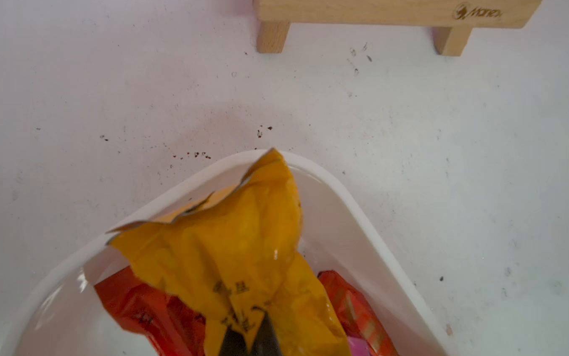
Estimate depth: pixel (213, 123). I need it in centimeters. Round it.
Roughly 20 cm.
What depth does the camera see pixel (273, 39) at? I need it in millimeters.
It's roughly 208 mm from the lens.
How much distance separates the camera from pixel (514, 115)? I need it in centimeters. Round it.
Somewhere near 26 cm.
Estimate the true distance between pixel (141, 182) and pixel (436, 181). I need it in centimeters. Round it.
It's about 21 cm.
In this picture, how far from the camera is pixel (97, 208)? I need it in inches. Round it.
Looks like 7 in.
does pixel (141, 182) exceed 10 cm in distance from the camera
Yes.
